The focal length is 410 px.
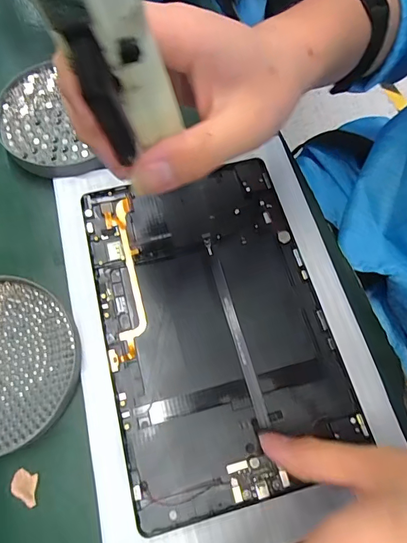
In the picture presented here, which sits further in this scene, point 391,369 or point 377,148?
point 377,148

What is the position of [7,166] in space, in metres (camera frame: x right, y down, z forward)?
(-0.170, -0.093, 0.342)

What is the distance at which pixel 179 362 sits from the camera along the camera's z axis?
29.3 cm

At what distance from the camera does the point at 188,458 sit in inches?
10.78

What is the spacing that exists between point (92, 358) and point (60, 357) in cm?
2.2

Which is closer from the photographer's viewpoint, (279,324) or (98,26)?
(98,26)

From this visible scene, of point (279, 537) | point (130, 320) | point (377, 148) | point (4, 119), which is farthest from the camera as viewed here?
point (377, 148)

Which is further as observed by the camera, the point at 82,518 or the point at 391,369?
the point at 391,369

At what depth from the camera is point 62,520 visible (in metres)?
0.262

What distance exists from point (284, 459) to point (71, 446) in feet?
0.446

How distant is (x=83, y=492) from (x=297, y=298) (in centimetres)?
19.1

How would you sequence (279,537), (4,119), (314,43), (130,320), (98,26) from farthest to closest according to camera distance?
(4,119) > (130,320) > (279,537) > (314,43) > (98,26)

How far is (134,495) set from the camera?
0.262 m

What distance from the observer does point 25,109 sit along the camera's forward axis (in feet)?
1.121

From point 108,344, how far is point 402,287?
229 mm

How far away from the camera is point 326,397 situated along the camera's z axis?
0.290 meters

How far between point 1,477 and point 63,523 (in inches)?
1.88

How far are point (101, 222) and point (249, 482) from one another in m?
0.207

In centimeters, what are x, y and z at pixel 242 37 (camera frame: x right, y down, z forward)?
(1.9, -11.5, 19.2)

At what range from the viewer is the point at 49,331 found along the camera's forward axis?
0.289 m

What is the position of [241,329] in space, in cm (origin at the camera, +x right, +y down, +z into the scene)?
(2.7, 3.9, 30.3)

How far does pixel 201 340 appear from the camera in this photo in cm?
29.9

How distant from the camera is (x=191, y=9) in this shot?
0.604ft
